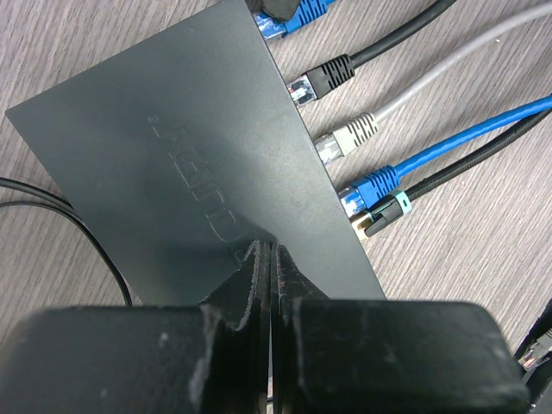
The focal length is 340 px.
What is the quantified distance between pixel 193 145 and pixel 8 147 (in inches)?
3.36

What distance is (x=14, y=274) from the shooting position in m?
0.159

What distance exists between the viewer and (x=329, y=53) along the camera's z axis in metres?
0.164

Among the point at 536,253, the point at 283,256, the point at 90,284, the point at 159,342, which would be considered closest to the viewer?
the point at 159,342

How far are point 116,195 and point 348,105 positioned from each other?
11.7 cm

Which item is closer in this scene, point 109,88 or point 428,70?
point 109,88

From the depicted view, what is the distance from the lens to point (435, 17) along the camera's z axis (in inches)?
6.39

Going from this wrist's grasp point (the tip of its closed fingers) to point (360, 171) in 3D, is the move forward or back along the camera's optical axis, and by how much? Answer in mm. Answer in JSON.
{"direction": "forward", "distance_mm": 31}

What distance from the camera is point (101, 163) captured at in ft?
0.433

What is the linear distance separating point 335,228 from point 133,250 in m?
0.089

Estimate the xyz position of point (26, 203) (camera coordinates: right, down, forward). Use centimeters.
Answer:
(-11.4, -0.2, 15.2)

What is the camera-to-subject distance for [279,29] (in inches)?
5.76

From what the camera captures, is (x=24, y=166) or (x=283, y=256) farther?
(x=24, y=166)

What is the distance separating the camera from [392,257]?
0.195 meters

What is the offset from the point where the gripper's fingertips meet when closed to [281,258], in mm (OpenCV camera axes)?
(5, -1, -29)

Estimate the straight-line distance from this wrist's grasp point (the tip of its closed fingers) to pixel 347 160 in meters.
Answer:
0.065

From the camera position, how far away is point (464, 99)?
182 millimetres

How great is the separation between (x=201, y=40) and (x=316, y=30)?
6.1cm

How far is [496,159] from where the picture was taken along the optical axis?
194 mm

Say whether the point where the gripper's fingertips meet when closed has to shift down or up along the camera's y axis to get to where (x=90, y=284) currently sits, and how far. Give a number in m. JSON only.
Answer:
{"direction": "down", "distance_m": 0.019}

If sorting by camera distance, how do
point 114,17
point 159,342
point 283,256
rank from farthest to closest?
point 114,17 → point 283,256 → point 159,342

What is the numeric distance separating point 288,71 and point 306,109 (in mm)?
20

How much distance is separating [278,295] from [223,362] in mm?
47

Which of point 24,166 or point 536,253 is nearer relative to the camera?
point 24,166

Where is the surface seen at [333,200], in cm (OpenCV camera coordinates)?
(2.5, -0.4, 15.3)

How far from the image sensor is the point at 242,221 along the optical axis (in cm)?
14.7

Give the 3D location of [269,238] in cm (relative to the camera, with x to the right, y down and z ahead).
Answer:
(-0.3, 1.3, 15.2)
